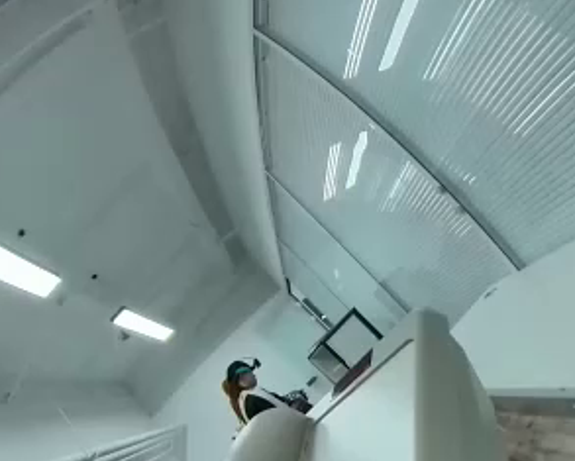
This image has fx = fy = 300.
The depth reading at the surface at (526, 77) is 62 centimeters.
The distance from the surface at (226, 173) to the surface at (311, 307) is 245 centimeters.
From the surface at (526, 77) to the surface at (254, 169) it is 221 centimeters.
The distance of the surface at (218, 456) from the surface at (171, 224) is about 356 centimeters.
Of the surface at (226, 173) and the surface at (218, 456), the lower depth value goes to the surface at (226, 173).
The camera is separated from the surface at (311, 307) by 481 centimeters.
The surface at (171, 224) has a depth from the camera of 401 centimeters.
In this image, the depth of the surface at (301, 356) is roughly 474 centimeters.
